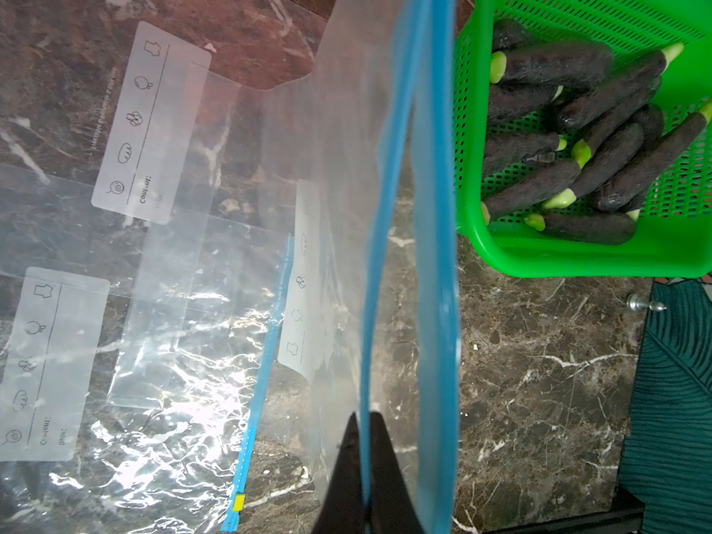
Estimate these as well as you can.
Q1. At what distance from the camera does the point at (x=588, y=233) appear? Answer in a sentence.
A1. The camera depth at the point at (x=588, y=233) is 13.7 inches.

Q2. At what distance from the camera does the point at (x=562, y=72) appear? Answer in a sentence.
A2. The camera depth at the point at (x=562, y=72) is 11.4 inches.

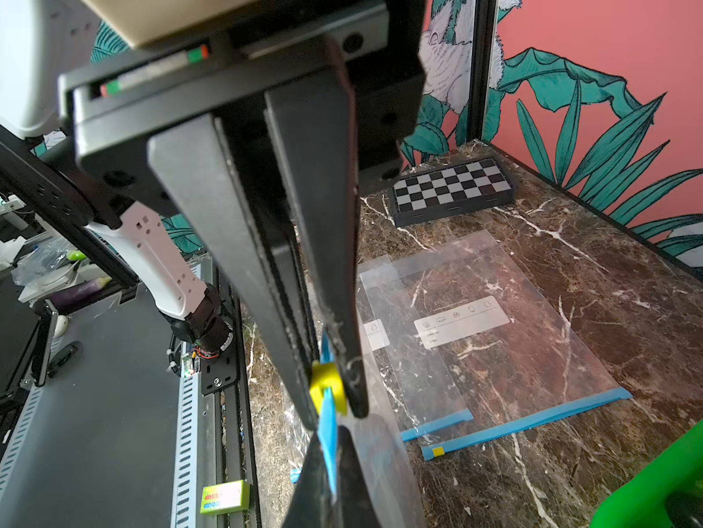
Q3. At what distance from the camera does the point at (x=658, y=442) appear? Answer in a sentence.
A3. The camera depth at the point at (x=658, y=442) is 14.5 inches.

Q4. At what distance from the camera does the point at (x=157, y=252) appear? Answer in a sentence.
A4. The camera depth at the point at (x=157, y=252) is 15.5 inches.

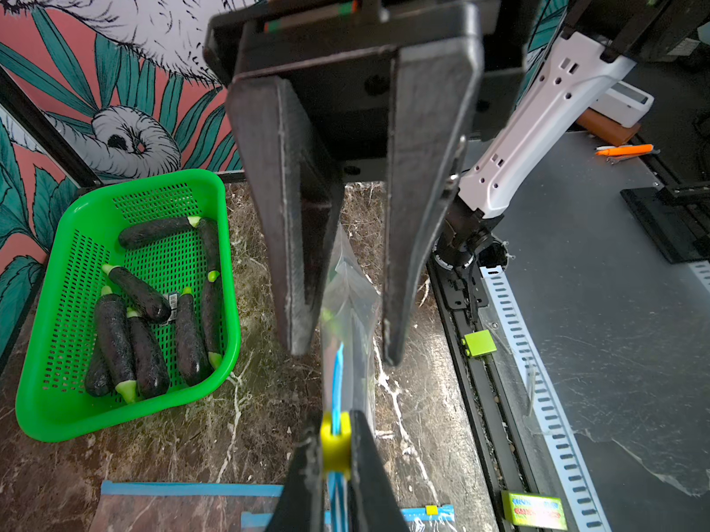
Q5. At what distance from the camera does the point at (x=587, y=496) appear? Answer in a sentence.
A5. The camera depth at the point at (x=587, y=496) is 15.7 inches.

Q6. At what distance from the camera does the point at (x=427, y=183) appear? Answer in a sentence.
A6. The camera depth at the point at (x=427, y=183) is 3.3 inches.

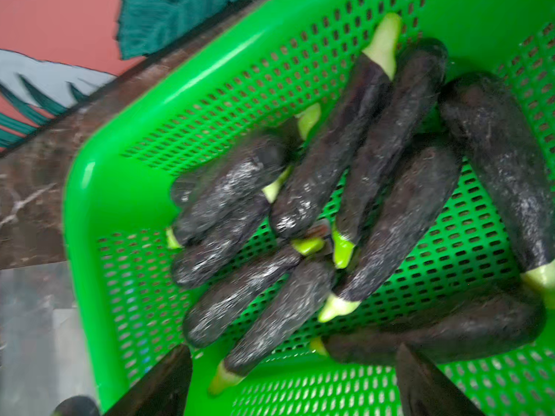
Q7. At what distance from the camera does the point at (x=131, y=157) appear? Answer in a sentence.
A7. The camera depth at the point at (x=131, y=157) is 8.6 inches.

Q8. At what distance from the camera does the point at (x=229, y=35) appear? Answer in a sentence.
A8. The camera depth at the point at (x=229, y=35) is 6.2 inches.

